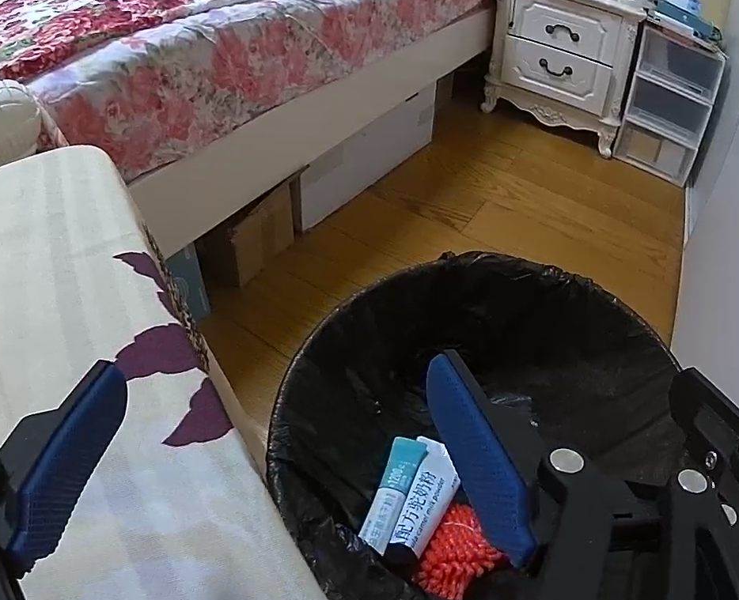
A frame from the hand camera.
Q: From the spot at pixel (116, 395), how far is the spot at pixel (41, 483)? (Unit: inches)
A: 1.6 inches
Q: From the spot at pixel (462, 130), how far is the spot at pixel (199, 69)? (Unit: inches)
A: 48.5 inches
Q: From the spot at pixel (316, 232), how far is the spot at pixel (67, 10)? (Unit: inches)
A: 32.1 inches
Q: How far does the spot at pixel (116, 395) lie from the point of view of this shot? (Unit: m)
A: 0.106 meters
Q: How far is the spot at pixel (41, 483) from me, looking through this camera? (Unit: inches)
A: 2.6 inches
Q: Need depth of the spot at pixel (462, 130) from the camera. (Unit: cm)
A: 168.7 centimeters
